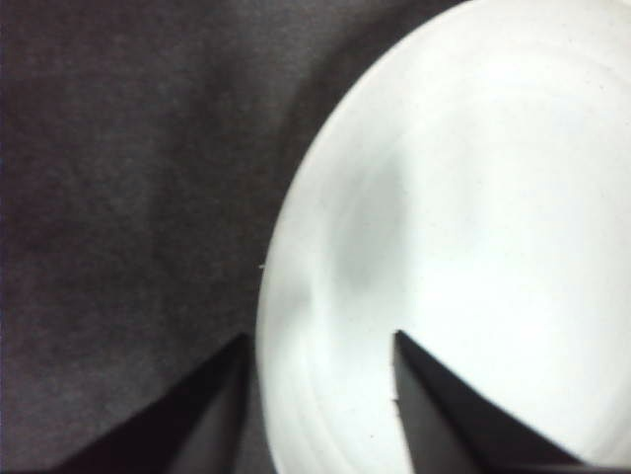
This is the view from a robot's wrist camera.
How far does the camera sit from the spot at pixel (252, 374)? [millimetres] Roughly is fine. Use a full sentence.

By my estimate, the spot at pixel (252, 374) is 141 millimetres from the camera.

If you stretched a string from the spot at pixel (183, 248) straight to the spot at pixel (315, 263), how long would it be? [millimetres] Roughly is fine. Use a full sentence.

The direct distance between the spot at pixel (183, 248) and the spot at pixel (315, 263) works out to 40 millimetres.

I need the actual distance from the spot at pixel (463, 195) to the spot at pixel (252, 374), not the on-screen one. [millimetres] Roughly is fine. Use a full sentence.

Going straight from the spot at pixel (463, 195) to the spot at pixel (252, 374) covers 89 millimetres.

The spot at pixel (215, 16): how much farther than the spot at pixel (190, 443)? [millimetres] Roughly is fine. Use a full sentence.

The camera's distance to the spot at pixel (215, 16) is greater than its distance to the spot at pixel (190, 443) by 50 millimetres.

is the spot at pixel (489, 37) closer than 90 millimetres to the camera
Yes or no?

No.

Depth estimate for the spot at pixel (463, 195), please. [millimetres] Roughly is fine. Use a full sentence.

The distance from the camera to the spot at pixel (463, 195) is 147 millimetres.

